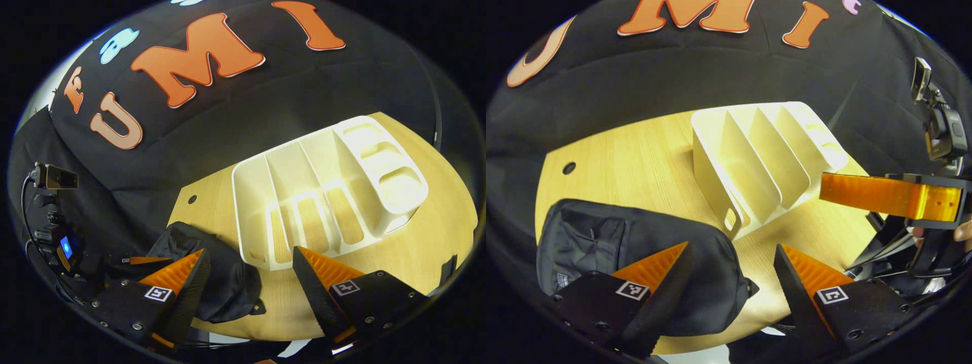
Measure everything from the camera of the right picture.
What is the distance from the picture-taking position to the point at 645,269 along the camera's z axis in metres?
0.092

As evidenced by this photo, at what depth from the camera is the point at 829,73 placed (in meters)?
0.632

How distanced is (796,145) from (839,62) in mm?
711

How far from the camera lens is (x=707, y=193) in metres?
0.387

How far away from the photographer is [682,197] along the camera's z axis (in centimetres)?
40.8

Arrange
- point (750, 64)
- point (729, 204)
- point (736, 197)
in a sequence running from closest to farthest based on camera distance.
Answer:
1. point (729, 204)
2. point (736, 197)
3. point (750, 64)

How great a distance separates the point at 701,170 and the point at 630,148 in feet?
0.971

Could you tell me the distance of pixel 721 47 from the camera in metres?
0.399

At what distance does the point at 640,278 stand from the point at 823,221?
448 millimetres

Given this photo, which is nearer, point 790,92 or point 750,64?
point 750,64

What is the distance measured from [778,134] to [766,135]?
0.137ft

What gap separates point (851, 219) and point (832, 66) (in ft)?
2.671

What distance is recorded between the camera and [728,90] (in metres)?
0.599

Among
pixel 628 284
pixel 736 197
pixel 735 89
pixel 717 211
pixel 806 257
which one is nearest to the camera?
pixel 628 284

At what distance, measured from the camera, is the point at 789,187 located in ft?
1.260

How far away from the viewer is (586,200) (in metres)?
0.354

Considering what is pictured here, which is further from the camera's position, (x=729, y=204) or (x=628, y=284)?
(x=729, y=204)

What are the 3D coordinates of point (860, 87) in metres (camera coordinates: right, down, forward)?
(0.737, -0.602, 0.642)

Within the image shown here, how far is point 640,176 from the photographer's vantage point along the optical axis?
42.5cm

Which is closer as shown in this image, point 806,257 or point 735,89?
point 806,257

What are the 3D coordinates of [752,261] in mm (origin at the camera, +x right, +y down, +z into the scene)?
(47, 190, 334)

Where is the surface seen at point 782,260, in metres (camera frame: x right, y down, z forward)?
(0.041, 0.069, 0.120)

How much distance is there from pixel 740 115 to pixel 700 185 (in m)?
0.211
